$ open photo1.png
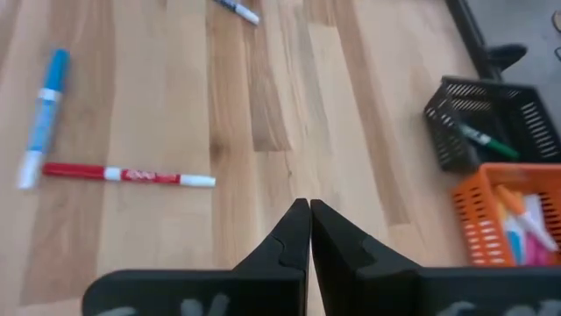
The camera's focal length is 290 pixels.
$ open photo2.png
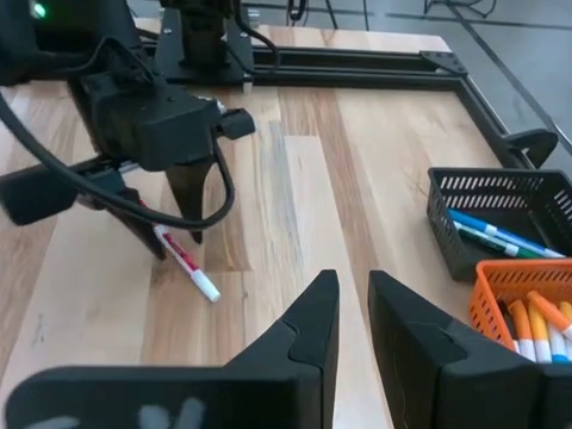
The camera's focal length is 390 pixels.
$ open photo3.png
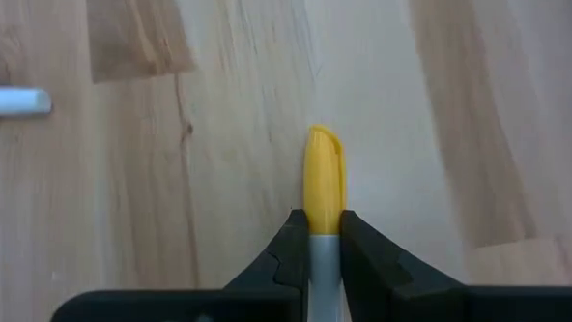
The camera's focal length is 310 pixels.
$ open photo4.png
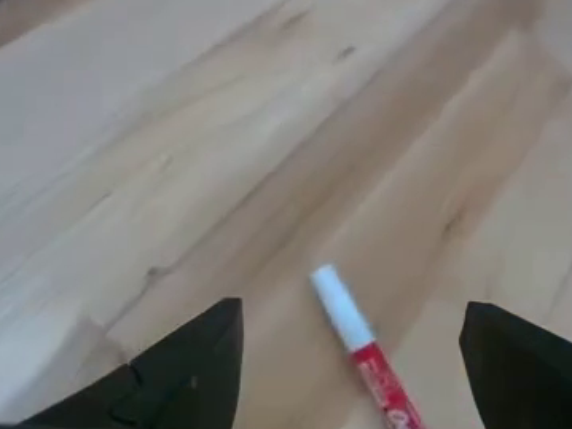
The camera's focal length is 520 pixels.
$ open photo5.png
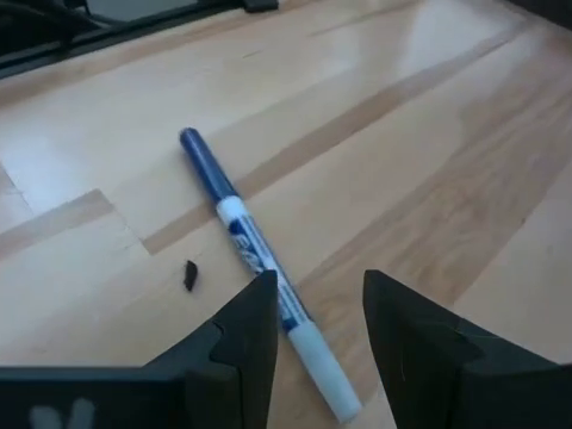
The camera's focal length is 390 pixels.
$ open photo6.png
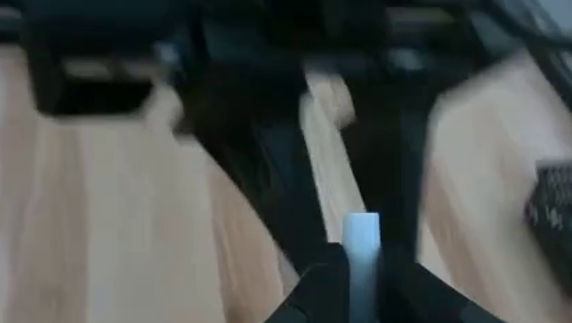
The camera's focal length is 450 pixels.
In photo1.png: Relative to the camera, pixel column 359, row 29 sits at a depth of three hundred ninety-seven millimetres.
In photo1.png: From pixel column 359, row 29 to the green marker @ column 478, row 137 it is two hundred fourteen millimetres.
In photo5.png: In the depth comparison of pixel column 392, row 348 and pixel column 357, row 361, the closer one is pixel column 392, row 348.
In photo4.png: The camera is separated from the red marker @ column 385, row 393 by one hundred seventy millimetres.
